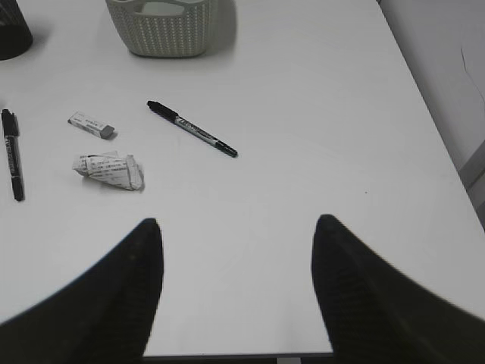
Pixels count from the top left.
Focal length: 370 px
If this photo were placed immediately to the right of another photo, would the paper seen at (117, 171) be closer to the join than to this photo's outer edge? Answer: yes
To get the basket seen at (155, 28) more centred, should the arm rotate the camera a bit left? Answer: yes
